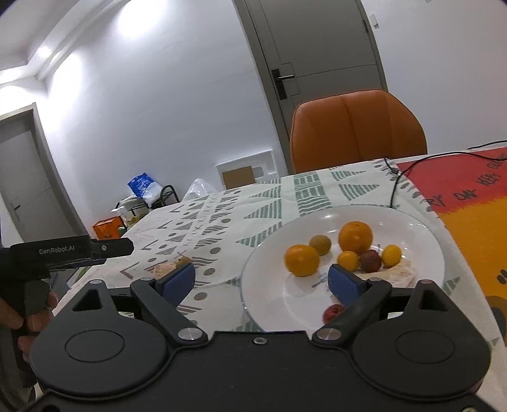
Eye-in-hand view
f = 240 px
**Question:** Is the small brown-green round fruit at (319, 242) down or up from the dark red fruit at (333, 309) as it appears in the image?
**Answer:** up

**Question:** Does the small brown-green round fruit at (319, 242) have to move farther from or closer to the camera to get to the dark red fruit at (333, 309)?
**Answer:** closer

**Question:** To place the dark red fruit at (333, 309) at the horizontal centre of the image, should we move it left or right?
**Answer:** left

